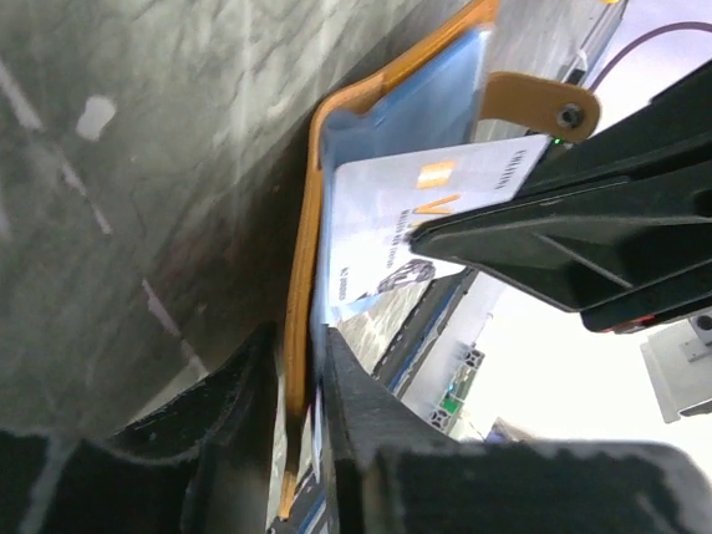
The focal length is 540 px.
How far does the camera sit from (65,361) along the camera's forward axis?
0.098m

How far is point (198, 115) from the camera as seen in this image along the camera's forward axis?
0.102m

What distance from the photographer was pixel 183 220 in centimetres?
11.2

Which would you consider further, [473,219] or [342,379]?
[473,219]

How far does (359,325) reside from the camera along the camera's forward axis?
0.260 m

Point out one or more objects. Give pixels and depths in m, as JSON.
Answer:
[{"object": "pale credit card", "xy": [403, 206], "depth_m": 0.152}]

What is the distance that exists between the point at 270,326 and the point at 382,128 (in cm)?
6.3

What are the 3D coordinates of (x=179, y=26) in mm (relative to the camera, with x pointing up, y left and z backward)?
(40, 30, -89)

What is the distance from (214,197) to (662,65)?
71.5 cm

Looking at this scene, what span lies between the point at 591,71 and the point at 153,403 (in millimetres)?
680

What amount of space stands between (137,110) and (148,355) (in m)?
0.058

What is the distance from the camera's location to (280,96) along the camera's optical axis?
123mm

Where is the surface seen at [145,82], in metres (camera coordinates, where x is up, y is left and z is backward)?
(0.031, 0.035, -0.087)

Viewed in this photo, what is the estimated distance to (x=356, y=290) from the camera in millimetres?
188

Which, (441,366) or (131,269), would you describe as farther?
(441,366)

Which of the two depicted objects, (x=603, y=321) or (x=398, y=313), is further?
(x=398, y=313)

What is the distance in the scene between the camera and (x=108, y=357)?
0.357 feet

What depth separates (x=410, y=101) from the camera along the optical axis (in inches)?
6.14
